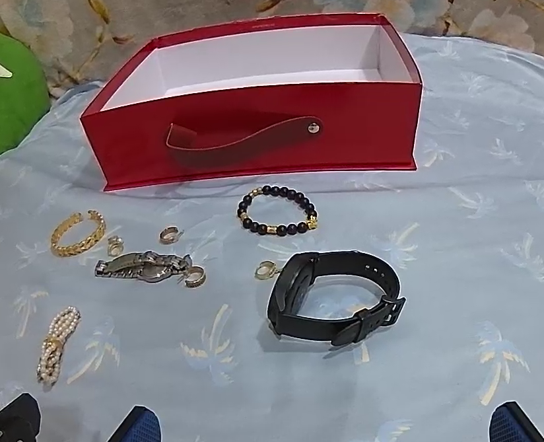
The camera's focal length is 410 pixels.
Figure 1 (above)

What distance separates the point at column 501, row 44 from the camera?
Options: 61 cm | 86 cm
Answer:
61 cm
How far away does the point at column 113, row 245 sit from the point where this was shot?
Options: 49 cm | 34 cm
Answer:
34 cm
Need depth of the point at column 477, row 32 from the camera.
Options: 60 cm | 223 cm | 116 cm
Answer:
60 cm
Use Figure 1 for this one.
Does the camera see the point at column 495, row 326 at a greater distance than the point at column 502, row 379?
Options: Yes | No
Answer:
Yes
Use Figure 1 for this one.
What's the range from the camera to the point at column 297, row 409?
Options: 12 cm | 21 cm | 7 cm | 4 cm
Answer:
21 cm
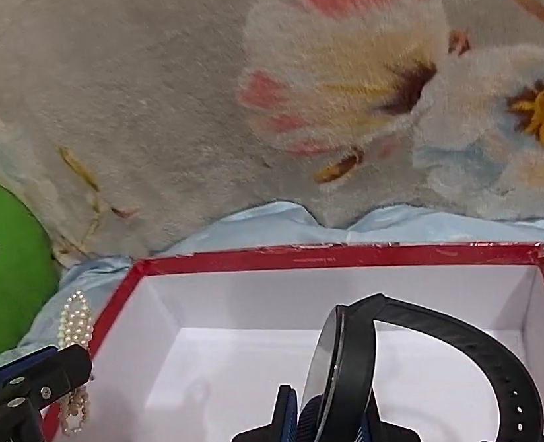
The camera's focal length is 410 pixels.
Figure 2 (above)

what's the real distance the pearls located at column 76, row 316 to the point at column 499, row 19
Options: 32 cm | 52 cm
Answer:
32 cm
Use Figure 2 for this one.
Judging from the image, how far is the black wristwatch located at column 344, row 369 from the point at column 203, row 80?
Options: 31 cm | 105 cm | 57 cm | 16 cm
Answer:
31 cm
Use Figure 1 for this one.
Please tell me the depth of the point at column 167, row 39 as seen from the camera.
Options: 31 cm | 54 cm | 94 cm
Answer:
54 cm
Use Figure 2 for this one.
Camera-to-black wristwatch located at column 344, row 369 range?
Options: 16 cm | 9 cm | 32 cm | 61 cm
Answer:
9 cm
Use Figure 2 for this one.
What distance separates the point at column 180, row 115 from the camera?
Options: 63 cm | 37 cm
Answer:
37 cm
